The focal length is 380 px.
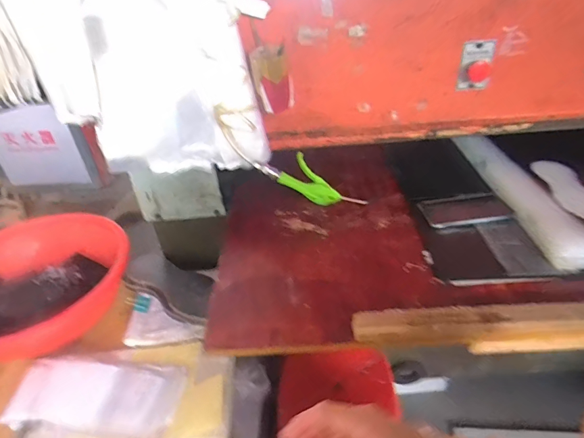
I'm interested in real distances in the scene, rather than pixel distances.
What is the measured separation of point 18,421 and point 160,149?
55.6cm

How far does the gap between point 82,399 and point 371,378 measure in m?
0.641

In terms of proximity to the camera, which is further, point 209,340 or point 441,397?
point 441,397

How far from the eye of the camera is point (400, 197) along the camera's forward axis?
795 mm

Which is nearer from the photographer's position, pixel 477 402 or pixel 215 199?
pixel 215 199

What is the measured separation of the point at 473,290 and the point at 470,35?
0.463m

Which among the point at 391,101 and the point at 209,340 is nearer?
the point at 209,340

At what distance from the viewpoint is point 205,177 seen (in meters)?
0.823

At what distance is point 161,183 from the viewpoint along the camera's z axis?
0.838m

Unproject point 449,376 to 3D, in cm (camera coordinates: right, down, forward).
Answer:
(60.9, 61.1, 146.2)

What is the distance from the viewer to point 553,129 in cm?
82.7

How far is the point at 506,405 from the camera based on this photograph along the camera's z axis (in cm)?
147.4

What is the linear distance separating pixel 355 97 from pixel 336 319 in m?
0.465

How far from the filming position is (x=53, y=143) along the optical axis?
2429mm

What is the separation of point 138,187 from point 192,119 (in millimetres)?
248

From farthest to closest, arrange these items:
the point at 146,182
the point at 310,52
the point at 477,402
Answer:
the point at 477,402 → the point at 146,182 → the point at 310,52

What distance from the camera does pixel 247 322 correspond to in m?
0.589

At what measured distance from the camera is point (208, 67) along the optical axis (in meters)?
0.638

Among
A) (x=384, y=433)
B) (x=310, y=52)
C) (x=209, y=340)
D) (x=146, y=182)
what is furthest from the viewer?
(x=146, y=182)

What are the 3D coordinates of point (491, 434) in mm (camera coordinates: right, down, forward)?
(686, 739, 1295)

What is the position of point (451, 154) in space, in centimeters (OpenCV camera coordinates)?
(43.5, -17.6, 102.7)

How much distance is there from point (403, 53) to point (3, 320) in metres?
1.002

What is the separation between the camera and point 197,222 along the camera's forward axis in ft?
3.011
